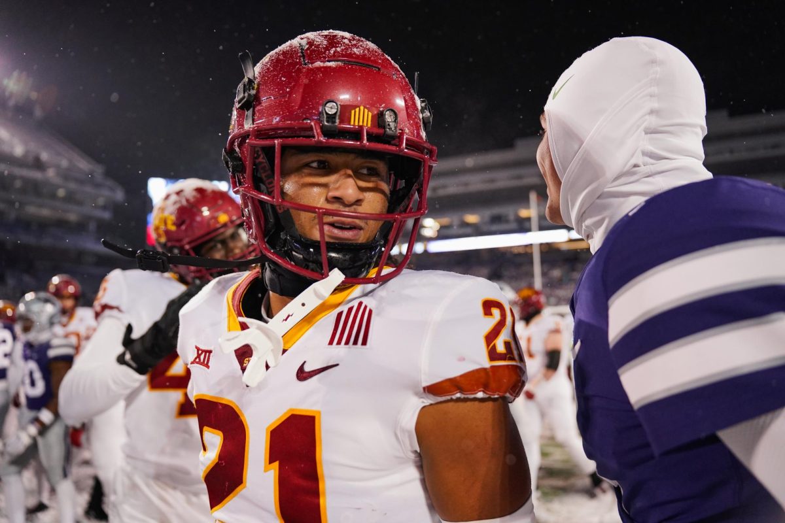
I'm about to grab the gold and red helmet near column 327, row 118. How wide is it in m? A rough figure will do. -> Probably around 0.3 meters.
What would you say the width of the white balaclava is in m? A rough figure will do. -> About 0.2 meters across.
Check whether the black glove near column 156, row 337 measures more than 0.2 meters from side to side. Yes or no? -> no
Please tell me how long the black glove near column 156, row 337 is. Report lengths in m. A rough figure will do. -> Roughly 0.2 meters.
